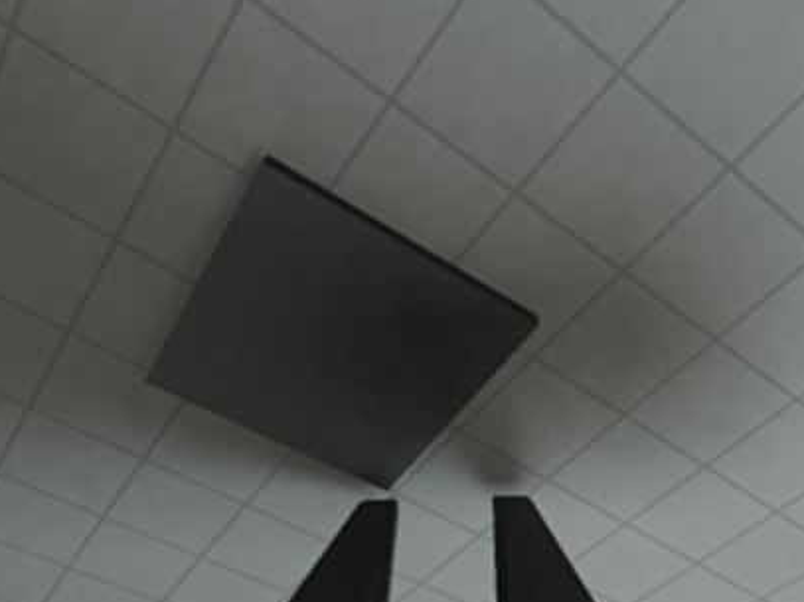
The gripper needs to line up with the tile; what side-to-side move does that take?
left by 1.6 centimeters
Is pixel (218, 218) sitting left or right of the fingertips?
left
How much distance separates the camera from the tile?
10.3 centimeters
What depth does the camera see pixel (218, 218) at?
9.6 centimeters
